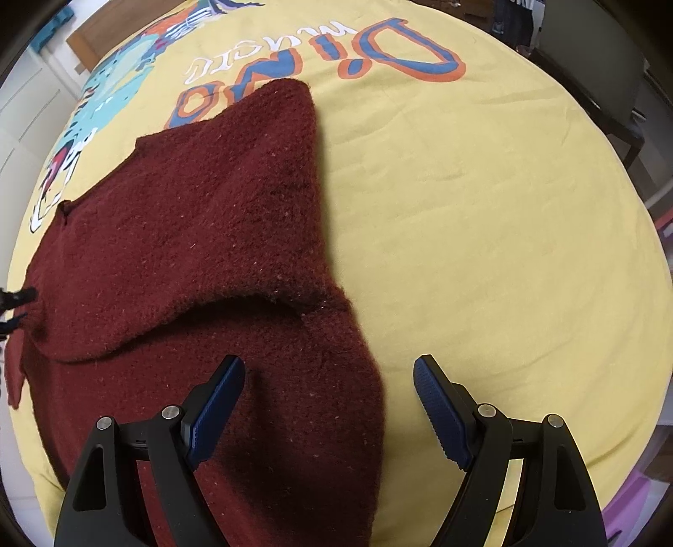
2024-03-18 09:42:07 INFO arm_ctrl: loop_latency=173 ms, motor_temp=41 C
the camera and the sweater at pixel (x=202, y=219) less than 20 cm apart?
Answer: yes
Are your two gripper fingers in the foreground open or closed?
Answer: They are open, with a wide gap between them.
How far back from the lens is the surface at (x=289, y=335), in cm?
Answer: 13.1 cm
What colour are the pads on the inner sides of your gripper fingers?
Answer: Dark blue.
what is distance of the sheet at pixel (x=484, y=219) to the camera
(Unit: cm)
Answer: 13.9 cm
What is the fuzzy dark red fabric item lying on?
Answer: It is lying on a yellow sheet with colourful lettering and cartoon-style printing on it.
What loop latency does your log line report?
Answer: The log line reports a loop latency of 173 ms.
